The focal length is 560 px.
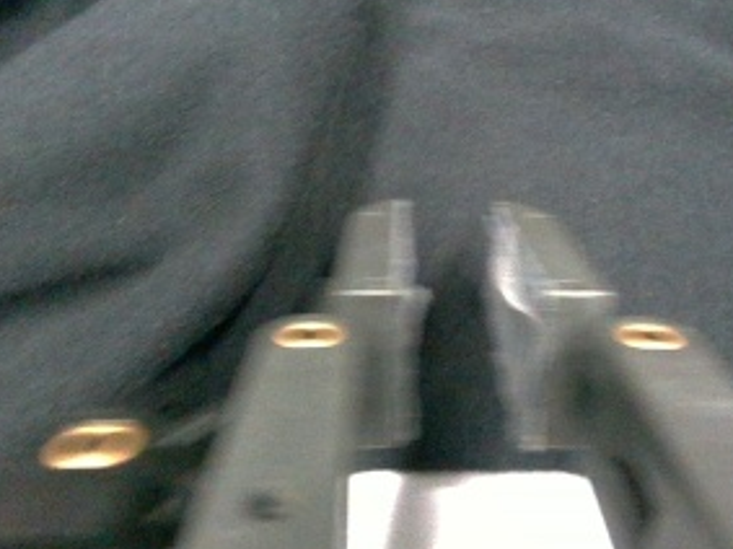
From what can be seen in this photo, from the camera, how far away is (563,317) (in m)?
0.078

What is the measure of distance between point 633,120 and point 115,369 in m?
0.125

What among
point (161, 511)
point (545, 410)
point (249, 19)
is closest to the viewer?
point (161, 511)

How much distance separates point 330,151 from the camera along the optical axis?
0.125 metres

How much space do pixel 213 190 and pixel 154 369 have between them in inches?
1.52

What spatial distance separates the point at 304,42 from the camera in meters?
0.133

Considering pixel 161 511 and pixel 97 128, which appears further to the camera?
pixel 97 128

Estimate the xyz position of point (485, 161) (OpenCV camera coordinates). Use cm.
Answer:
(2.8, -2.6, 12.8)

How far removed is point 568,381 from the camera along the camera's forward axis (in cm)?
7.9

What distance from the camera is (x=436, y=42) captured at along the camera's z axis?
0.151 m

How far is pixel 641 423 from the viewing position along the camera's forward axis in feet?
0.200

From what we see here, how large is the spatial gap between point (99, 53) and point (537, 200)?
0.344 feet

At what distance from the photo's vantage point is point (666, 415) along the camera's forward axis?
59mm

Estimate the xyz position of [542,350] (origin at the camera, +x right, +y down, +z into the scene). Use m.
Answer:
(0.026, 0.011, 0.080)

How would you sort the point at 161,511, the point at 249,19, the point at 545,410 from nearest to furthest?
the point at 161,511 → the point at 545,410 → the point at 249,19

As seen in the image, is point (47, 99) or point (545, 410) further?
point (47, 99)

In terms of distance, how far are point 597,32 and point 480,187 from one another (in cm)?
6.3

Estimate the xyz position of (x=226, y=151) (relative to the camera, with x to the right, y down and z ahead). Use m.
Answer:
(-0.030, -0.027, 0.123)

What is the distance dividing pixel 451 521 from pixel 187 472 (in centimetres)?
5.2

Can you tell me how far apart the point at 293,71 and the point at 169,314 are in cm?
6.3

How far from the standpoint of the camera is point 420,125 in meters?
0.136

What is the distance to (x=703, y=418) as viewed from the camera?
0.190 ft

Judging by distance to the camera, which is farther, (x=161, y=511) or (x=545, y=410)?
(x=545, y=410)
